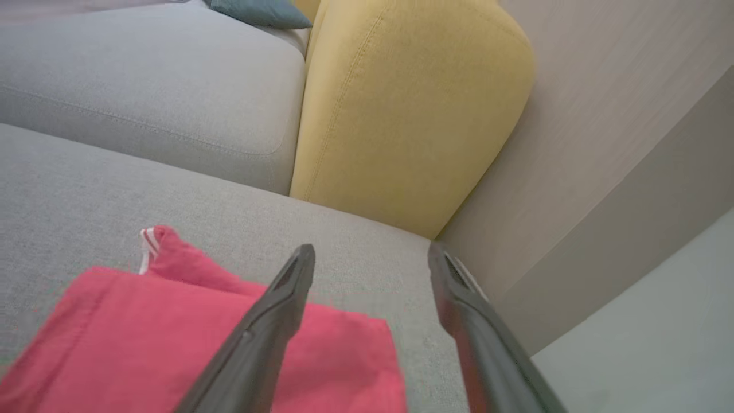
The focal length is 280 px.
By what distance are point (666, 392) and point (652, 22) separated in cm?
52.3

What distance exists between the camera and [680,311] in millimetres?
416

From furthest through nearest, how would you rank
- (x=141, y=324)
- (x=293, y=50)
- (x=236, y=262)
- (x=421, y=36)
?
(x=293, y=50), (x=421, y=36), (x=236, y=262), (x=141, y=324)

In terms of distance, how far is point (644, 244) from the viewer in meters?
0.409

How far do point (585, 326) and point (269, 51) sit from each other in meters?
1.166

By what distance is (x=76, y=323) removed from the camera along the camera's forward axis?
0.438 ft

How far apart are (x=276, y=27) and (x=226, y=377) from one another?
1.713 meters

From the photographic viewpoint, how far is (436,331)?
0.954 feet

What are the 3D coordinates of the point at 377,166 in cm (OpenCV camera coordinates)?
(1.6, -10.1, 45.1)

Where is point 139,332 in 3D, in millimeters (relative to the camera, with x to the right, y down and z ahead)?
(-116, 52, 141)

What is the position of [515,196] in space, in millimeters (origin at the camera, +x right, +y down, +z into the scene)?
(241, -54, 460)

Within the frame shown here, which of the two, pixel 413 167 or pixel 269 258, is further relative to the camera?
pixel 413 167

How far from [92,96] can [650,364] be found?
0.965m

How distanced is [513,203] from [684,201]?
8.35 inches

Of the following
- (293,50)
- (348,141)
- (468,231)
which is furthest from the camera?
(293,50)

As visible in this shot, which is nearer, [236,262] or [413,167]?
[236,262]

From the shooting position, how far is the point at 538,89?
1.512 feet

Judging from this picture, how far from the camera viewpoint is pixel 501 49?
0.378 m

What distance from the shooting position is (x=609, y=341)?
0.496 m

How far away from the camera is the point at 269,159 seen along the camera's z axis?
51.4 cm

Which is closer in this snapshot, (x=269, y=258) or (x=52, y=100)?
(x=269, y=258)

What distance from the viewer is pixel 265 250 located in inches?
10.76

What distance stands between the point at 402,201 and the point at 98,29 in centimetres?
70.3
